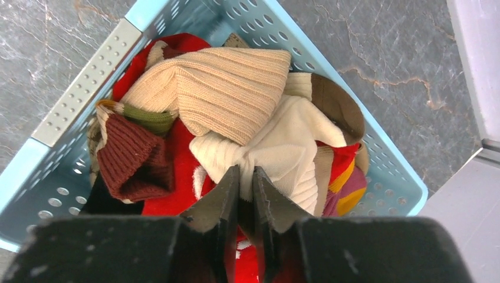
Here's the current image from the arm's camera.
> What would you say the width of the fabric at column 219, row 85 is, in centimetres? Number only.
5.8
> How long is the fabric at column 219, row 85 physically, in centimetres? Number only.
8.9
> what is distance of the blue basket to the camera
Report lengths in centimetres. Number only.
13.7
